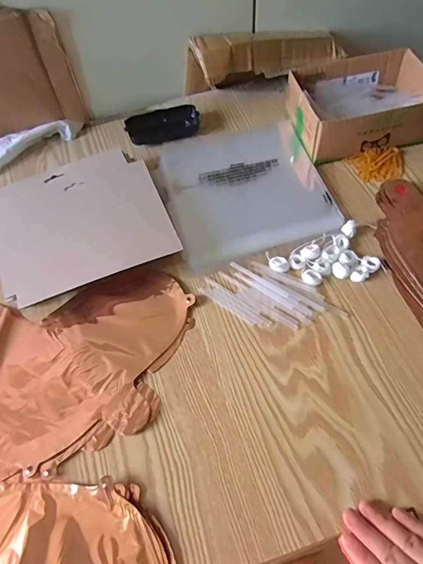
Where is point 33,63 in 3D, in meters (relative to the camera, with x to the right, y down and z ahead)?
(-0.250, -0.307, 0.552)

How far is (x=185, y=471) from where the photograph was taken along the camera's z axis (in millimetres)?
376

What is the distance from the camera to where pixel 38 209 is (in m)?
0.506

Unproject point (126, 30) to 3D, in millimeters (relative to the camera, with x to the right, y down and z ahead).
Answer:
(-143, -423, 660)

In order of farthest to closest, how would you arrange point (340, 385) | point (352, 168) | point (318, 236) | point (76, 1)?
point (76, 1)
point (352, 168)
point (318, 236)
point (340, 385)

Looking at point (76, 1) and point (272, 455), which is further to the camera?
point (76, 1)

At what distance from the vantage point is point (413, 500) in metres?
0.352

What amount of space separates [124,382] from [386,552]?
27.9cm

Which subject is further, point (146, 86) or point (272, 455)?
point (146, 86)

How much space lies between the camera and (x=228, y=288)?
47.3 cm

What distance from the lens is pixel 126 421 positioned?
396 millimetres

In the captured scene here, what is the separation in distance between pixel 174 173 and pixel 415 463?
45.4 centimetres

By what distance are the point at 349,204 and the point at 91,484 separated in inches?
17.72

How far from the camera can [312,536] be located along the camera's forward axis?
34.3 centimetres

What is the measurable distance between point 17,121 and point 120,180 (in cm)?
23.7

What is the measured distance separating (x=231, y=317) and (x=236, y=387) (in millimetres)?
81

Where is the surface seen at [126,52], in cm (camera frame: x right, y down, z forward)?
(-14.8, -39.9, 68.2)

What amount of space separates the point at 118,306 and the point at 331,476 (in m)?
0.287

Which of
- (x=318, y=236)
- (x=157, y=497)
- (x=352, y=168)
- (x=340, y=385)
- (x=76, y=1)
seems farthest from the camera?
(x=76, y=1)

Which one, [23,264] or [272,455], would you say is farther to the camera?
[23,264]

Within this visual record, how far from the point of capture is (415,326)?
0.436m

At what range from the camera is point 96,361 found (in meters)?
0.434

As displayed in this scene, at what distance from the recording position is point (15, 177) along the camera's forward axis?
1.935ft
